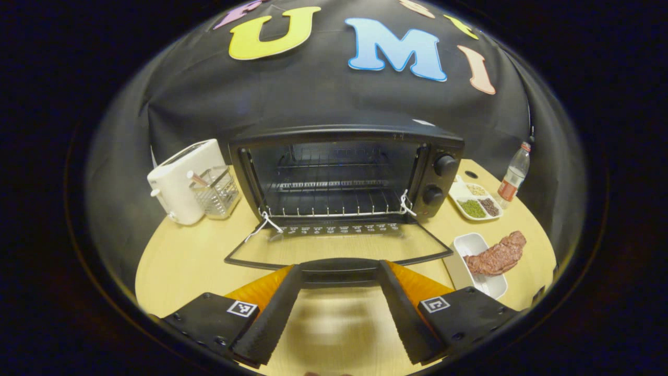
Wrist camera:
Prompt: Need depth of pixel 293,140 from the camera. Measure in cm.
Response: 19.1 centimetres

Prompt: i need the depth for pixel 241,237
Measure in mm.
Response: 292 millimetres

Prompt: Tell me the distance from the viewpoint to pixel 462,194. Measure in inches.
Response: 13.8 inches

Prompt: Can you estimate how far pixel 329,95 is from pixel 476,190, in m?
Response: 0.552 metres

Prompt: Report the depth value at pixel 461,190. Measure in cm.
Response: 36.1 centimetres

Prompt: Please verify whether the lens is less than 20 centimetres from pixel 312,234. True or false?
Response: false

